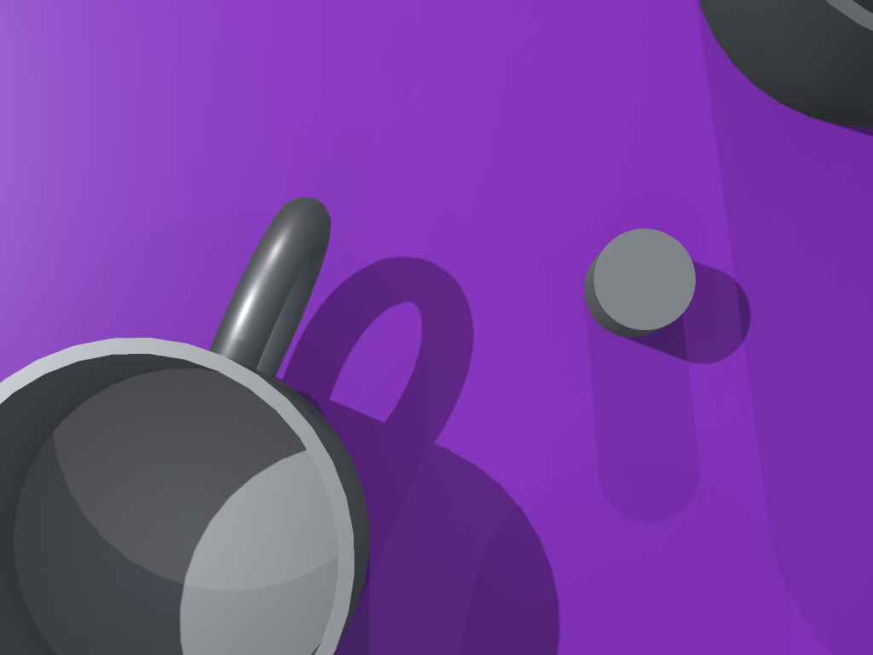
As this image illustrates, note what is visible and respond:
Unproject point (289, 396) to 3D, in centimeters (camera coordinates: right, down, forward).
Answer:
(-2.9, 1.3, 38.8)

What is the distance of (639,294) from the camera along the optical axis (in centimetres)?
41.8

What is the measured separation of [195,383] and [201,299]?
1.9cm

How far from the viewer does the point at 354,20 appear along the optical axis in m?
0.45

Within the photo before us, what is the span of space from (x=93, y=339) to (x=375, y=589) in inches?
3.35

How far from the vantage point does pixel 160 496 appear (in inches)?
17.33

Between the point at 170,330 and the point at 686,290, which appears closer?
the point at 686,290

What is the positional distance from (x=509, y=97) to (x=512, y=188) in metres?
0.02

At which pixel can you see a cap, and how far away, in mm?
(639, 282), 418 mm

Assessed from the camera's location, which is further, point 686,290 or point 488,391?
point 488,391

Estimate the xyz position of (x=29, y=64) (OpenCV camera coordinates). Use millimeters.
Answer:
(-93, -60, 450)

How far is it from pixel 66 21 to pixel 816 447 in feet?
0.64

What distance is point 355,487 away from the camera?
16.16 inches

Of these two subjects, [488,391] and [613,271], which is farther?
[488,391]

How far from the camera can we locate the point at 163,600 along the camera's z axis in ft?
1.44

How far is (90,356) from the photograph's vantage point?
368 mm

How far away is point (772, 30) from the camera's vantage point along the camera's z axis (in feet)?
1.33

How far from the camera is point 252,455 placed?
17.35 inches
